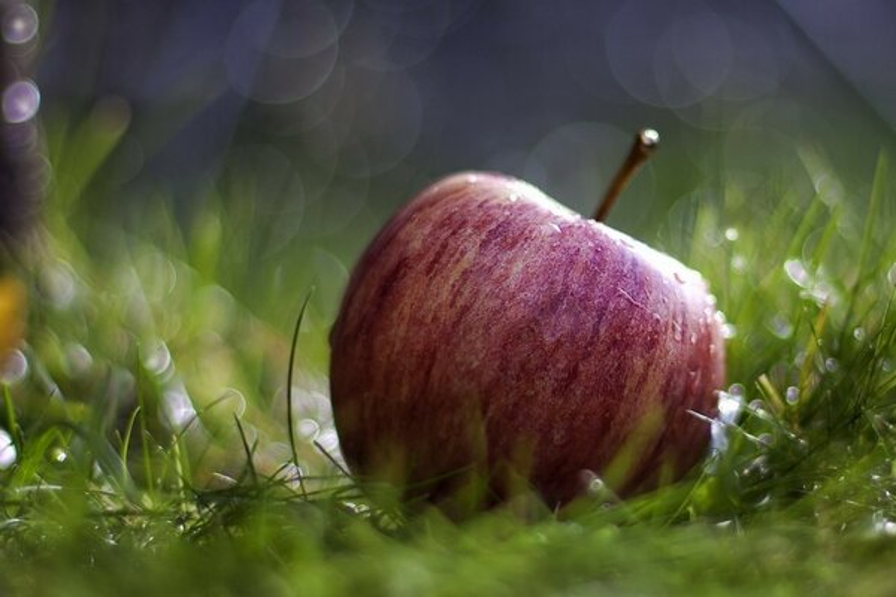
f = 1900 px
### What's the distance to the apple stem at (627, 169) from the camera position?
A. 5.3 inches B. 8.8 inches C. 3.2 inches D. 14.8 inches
D. 14.8 inches

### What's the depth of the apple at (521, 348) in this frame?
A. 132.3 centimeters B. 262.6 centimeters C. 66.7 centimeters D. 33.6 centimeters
D. 33.6 centimeters

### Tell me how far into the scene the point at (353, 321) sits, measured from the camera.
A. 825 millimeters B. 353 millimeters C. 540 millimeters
B. 353 millimeters

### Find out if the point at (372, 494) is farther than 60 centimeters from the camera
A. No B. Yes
A. No

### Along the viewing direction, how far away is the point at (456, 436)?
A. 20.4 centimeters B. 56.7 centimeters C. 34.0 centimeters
C. 34.0 centimeters

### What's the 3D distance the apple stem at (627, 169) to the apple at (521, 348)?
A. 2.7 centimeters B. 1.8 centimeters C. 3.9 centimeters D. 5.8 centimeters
D. 5.8 centimeters

